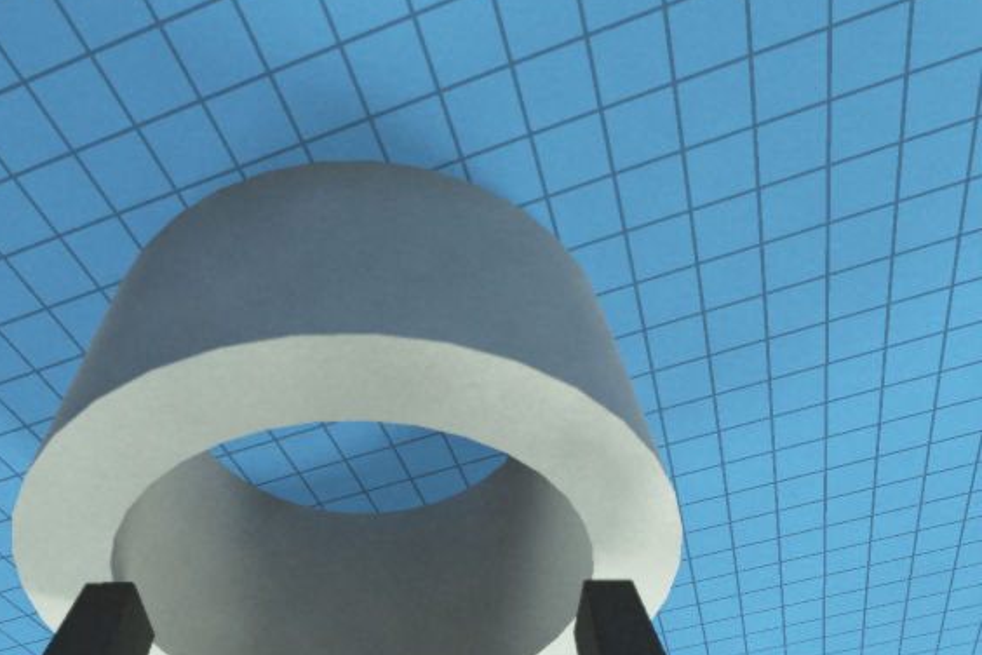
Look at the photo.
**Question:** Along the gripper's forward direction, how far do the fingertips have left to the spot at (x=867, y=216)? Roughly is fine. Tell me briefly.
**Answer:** 6 cm along the approach axis.

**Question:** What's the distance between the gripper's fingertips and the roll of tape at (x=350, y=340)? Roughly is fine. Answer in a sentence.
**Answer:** I estimate 5 cm.

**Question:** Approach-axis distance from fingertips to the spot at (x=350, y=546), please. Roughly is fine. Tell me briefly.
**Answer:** Approx. 5 cm.

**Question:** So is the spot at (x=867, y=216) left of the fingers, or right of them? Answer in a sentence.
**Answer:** The answer is right.

